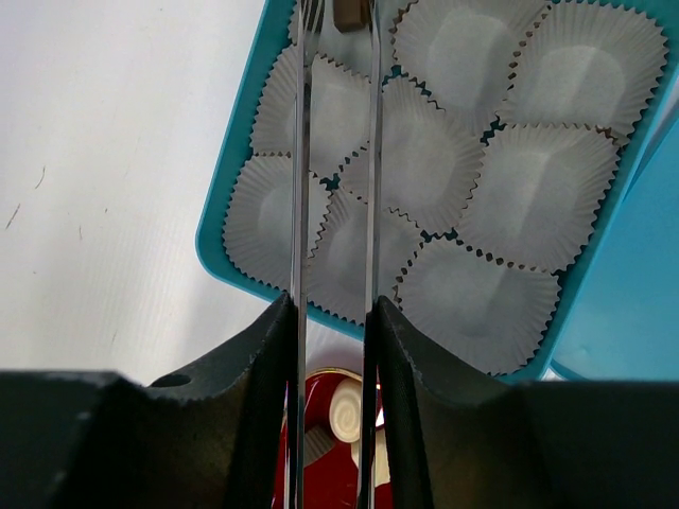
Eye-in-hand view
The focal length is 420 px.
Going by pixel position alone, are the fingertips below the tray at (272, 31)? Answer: Yes.
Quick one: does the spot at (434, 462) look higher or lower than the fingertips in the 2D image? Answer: Lower.
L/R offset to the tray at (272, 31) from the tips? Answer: Left 3.4 cm.
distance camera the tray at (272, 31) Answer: 21.6 cm.
